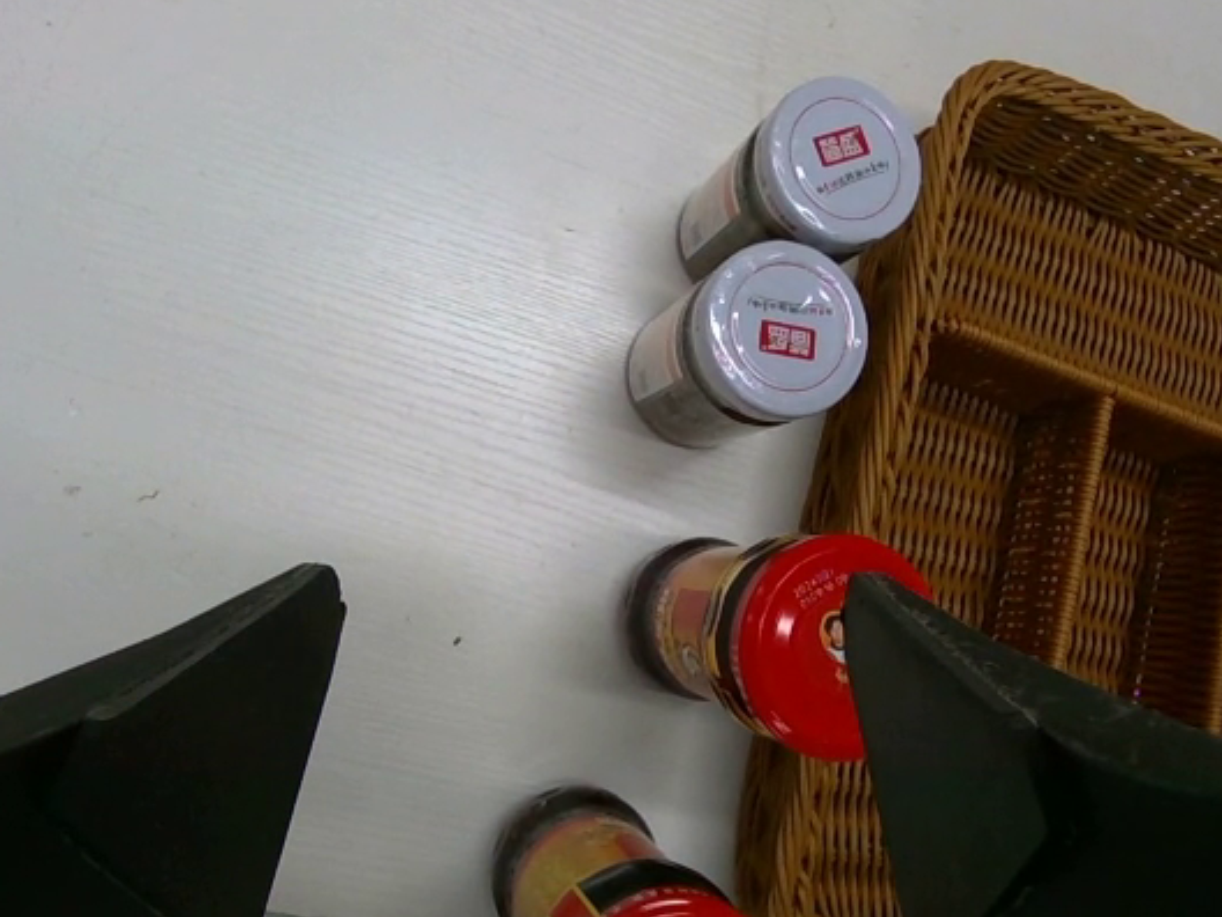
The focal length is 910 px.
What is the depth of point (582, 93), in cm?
39.3
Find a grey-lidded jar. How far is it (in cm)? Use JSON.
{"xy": [762, 350], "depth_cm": 30.4}
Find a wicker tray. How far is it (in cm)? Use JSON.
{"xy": [1116, 387], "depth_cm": 38.2}
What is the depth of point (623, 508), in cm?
38.6
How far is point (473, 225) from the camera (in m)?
0.38
